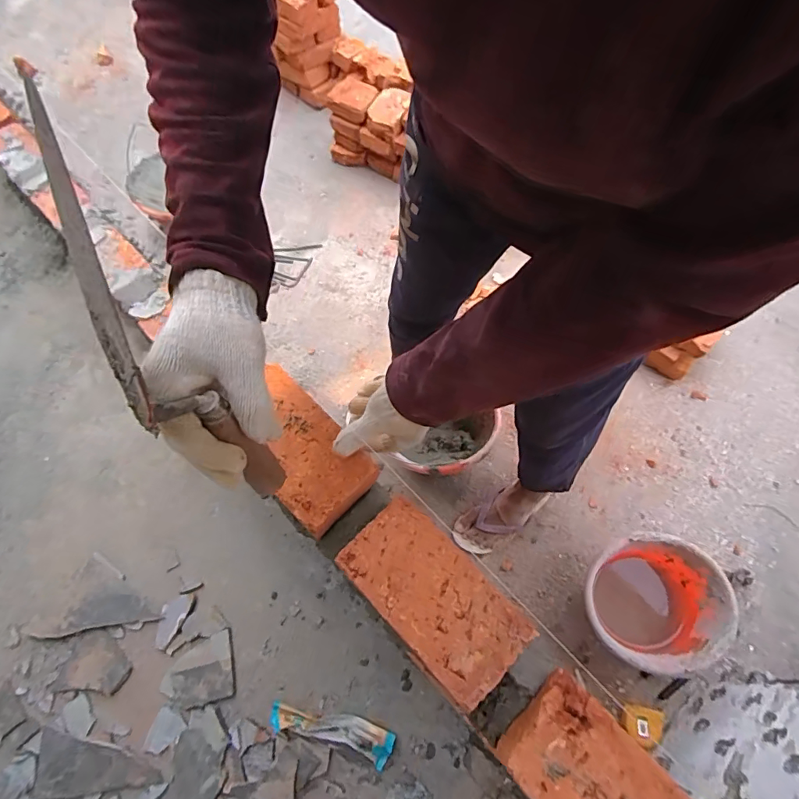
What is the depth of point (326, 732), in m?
0.83
